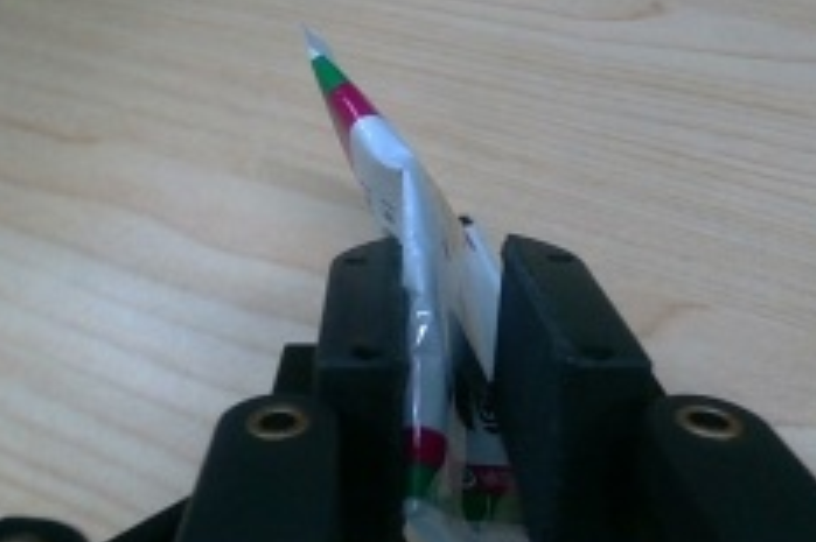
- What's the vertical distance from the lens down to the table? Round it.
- approx. 13cm
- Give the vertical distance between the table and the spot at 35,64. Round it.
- approx. 0cm
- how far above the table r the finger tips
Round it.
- approx. 3cm
